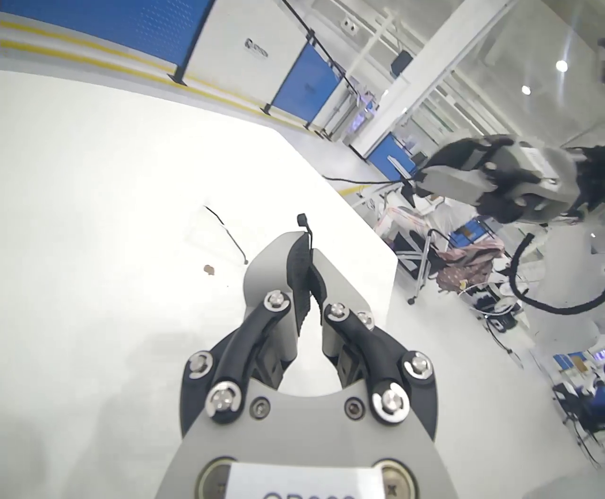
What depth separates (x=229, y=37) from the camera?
202.5cm

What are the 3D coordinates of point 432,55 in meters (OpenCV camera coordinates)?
(1.854, -2.893, 3.158)

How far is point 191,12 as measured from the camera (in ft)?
4.90

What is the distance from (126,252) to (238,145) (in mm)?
378

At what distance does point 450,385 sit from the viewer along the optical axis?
163.8 cm

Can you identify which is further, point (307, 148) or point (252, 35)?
point (307, 148)

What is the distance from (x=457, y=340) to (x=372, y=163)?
157.48 inches

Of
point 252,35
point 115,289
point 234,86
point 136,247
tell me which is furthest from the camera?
point 234,86

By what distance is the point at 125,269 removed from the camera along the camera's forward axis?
19.2cm

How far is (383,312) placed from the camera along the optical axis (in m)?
0.42

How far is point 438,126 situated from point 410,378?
5.67 m

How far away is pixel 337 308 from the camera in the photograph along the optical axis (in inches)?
3.44

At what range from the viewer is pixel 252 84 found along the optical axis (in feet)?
8.79

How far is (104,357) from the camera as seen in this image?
14.6cm

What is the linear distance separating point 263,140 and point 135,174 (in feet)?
1.37

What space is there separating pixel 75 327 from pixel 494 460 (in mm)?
2305

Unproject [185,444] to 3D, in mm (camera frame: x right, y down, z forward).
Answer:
(-29, 47, 51)

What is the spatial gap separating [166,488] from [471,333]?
10.856 ft

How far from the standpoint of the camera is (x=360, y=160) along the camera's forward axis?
499.4 cm

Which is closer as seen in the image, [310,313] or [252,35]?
[310,313]

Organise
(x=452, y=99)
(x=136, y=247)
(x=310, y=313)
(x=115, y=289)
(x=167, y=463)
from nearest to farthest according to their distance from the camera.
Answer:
(x=167, y=463) → (x=115, y=289) → (x=136, y=247) → (x=310, y=313) → (x=452, y=99)

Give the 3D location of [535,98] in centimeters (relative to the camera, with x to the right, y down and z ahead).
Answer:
(382.9, -253.1, 337.2)

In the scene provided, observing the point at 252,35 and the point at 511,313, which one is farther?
the point at 511,313
